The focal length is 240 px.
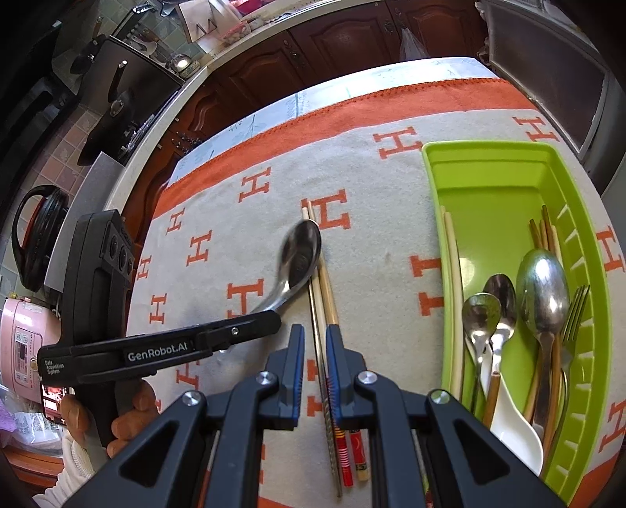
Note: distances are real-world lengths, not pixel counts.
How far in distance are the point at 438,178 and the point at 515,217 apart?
0.071 metres

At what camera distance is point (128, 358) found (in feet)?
0.326

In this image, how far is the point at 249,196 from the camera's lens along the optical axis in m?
0.271

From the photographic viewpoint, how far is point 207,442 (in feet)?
0.186

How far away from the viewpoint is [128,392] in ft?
0.334

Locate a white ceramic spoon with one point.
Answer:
(516,425)

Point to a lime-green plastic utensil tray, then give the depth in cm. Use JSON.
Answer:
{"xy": [489, 187], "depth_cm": 14.7}

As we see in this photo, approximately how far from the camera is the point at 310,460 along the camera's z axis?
5.52 inches

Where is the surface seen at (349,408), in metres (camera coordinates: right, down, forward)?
(0.012, 0.045, 0.068)

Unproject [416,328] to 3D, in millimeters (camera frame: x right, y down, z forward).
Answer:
(69, 40, 147)

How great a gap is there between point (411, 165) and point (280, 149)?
171 mm

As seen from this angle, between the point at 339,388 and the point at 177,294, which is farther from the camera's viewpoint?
the point at 177,294

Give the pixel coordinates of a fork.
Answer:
(572,312)

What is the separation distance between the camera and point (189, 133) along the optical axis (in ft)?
1.933

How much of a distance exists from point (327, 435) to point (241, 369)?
0.097m

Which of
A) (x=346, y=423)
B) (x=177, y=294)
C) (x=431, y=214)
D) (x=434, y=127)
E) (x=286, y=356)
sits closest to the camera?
(x=346, y=423)

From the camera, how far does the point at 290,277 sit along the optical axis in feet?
0.630

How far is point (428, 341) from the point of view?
5.54 inches

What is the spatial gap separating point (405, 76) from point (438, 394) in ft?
1.266

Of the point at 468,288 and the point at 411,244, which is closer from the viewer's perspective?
the point at 468,288
